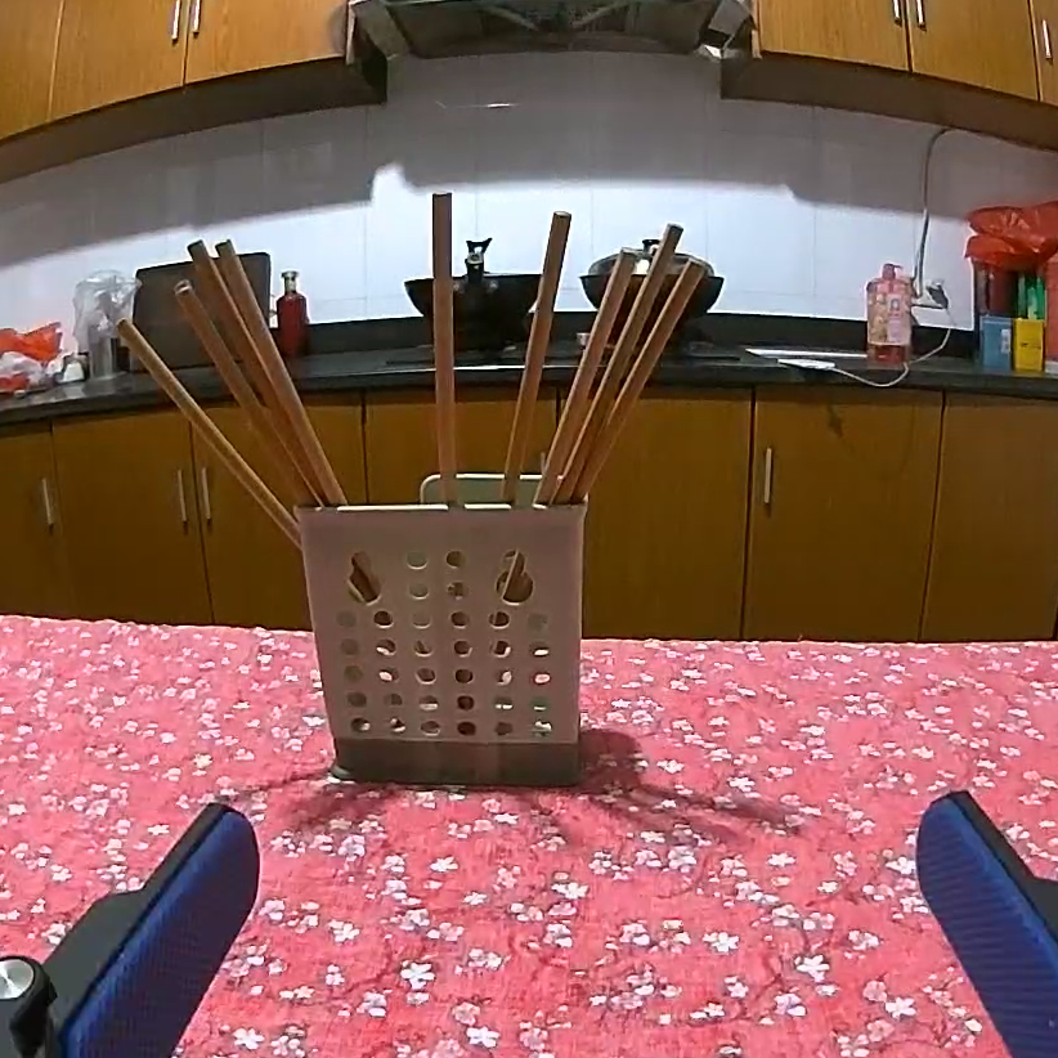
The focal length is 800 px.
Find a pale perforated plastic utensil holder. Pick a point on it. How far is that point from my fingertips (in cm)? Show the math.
Where the fingertips would meet: at (596, 796), depth: about 12.9 cm
Pale perforated plastic utensil holder: at (451, 678), depth: about 36.8 cm
Forward = object depth - fingertip depth = 36.8 - 12.9 = 23.9 cm
Right of the fingertips: about -6.6 cm
Down from the fingertips: about 1.1 cm
Straight-line distance = sqrt(forward^2 + right^2 + down^2) = sqrt(23.9^2 + (-6.6)^2 + 1.1^2) = 24.8 cm
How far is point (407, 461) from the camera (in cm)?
149.2
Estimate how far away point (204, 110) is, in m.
1.58
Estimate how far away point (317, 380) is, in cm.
143.8
